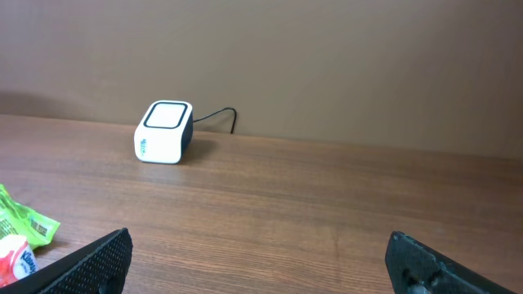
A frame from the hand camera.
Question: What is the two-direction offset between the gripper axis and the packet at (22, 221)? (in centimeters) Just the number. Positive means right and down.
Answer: -28.6, 14.3

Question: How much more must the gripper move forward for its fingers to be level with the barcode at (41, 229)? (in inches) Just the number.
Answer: 6.6

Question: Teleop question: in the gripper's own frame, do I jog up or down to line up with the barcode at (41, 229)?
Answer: down

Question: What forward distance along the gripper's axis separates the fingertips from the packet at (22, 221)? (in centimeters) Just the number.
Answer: 17.6

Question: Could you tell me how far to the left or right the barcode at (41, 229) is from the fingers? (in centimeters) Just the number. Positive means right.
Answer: -25.8

